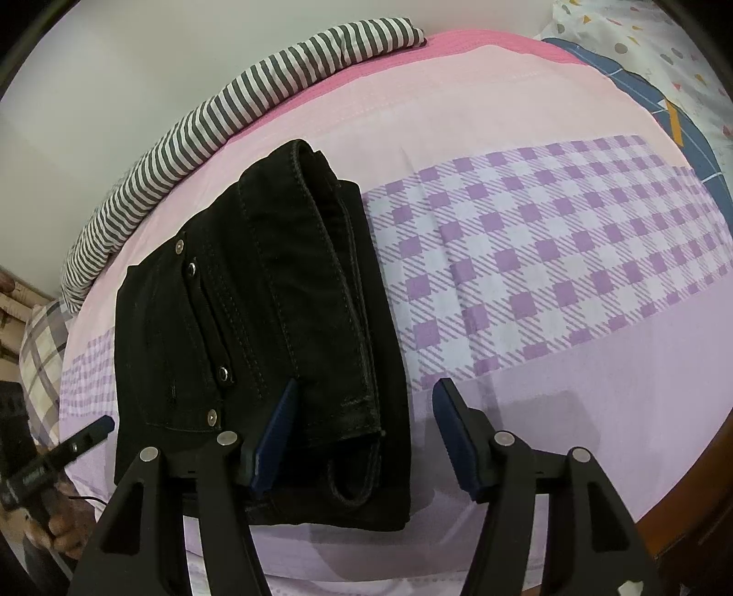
**Question:** Is the grey-and-white striped cloth at (229, 115) less than 50 cm from the camera?
**Answer:** yes

**Question:** i need the depth for the surface at (148, 359)
**Answer:** That's 15.1 cm.

**Question:** For the surface at (217, 300) and the surface at (478, 118), whose distance to the camera is larger?
**Answer:** The surface at (478, 118).

**Question:** Do you think the surface at (377, 533) or the surface at (219, 454) is closer to the camera?
**Answer:** I'd say the surface at (219, 454).

**Question:** I'd like the distance from the camera to the surface at (189, 441).
**Answer:** Approximately 12.9 cm.

**Question:** Estimate depth: the surface at (573, 253).
**Answer:** I'd estimate 11.0 cm.

**Question:** The surface at (377, 533) from the grey-and-white striped cloth at (229, 115), distance?
**Answer:** 47.5 cm or so.

